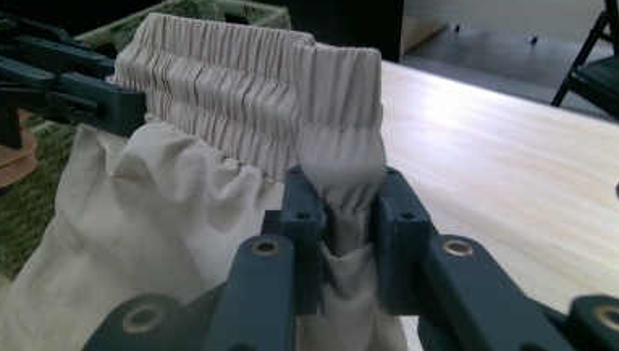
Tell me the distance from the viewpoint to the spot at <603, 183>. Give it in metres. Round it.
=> About 0.30 metres
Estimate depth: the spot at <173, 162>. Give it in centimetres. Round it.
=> About 14 centimetres
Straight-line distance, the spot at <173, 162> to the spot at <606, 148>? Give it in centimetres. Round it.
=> About 38 centimetres
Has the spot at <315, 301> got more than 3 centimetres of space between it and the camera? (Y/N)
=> Y
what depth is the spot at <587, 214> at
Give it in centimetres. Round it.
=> About 28 centimetres
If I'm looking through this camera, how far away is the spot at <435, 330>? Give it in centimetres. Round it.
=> About 7 centimetres
